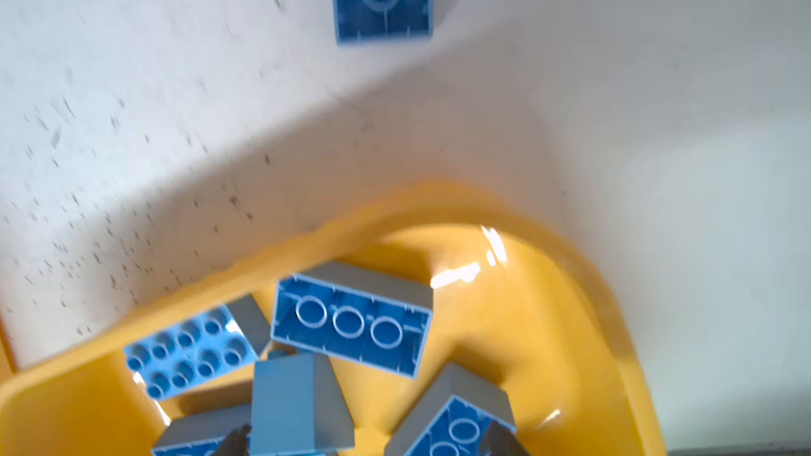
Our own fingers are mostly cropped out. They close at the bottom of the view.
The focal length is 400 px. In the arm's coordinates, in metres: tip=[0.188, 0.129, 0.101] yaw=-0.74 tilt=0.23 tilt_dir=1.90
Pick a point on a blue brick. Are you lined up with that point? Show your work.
Blue brick: pixel (297, 407)
Going straight down, the gripper lands at: (401, 290)
Offset right in the picture ≈ -0.043 m
Offset up in the picture ≈ -0.051 m
Picture right, in the arm's axes = (cos(yaw), sin(yaw)) = (cos(-0.74), sin(-0.74)) = (0.738, -0.674)
Picture up, in the arm's axes = (-sin(yaw), cos(yaw)) = (0.674, 0.738)
Move = offset right × picture right + offset up × picture up = -0.043 × (0.738, -0.674) + (-0.051) × (0.674, 0.738) = (-0.066, -0.009) m
Target = tip + move = (0.188, 0.129) + (-0.066, -0.009) = (0.122, 0.120) m
Length of the move = √((-0.066)² + (-0.009)²) = 0.067 m
Lined up (within 0.02 m)? 0.067 ≥ 0.02, so no
